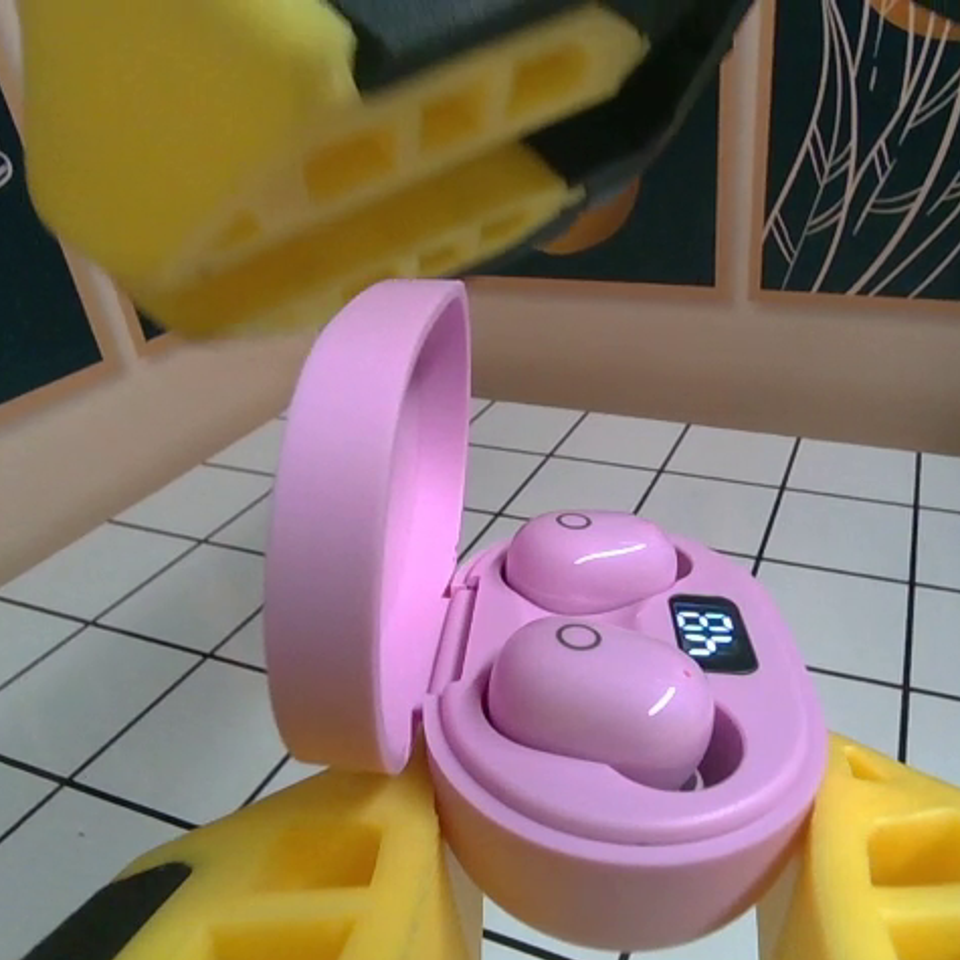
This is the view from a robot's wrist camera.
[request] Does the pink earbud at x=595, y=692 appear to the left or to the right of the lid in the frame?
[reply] Right
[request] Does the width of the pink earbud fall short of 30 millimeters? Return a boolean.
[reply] True
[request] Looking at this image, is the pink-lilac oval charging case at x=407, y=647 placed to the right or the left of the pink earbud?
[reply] Left
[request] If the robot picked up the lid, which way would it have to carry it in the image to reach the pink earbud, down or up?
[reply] Down
